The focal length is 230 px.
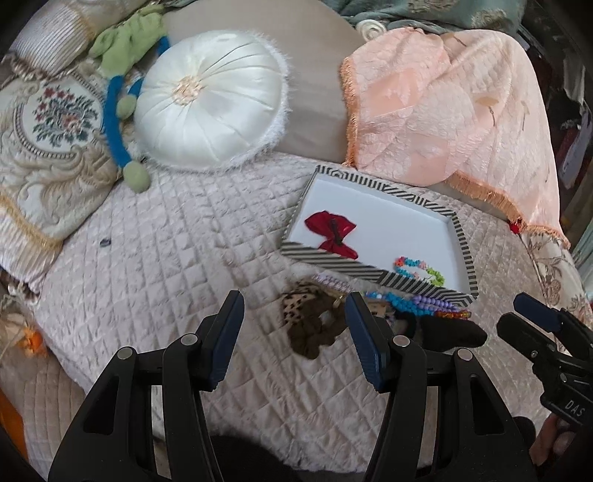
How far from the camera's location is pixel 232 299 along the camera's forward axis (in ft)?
0.35

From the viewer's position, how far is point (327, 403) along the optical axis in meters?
0.20

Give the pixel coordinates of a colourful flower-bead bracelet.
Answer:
(419, 269)

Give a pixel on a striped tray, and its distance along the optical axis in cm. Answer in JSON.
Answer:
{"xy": [334, 264], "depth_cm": 31.2}

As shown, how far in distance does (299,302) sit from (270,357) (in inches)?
2.96

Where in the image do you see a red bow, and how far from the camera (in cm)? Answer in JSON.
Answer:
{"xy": [334, 233], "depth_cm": 34.8}

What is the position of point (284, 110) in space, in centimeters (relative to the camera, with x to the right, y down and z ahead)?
(-1.9, -28.9, 43.9)

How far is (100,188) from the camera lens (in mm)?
359

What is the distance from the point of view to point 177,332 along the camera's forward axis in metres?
0.24

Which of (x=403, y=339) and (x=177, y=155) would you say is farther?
(x=177, y=155)

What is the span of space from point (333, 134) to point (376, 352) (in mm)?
569

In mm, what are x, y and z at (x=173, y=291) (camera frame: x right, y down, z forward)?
(-161, 65, 273)

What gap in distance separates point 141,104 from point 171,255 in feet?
1.30

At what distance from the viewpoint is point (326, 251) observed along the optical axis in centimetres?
29.9

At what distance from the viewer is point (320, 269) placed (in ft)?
1.07

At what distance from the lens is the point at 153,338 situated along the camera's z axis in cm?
22.6

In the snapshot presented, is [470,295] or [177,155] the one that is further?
[177,155]

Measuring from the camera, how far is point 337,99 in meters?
0.48

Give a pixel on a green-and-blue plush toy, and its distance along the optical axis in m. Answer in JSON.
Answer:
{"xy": [115, 122], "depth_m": 0.357}

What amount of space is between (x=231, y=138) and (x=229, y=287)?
301mm

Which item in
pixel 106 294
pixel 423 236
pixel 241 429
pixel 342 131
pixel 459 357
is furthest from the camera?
pixel 342 131

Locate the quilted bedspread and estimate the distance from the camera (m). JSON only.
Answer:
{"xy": [167, 259], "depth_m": 0.306}

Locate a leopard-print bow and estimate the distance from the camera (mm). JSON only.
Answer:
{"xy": [300, 310], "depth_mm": 259}
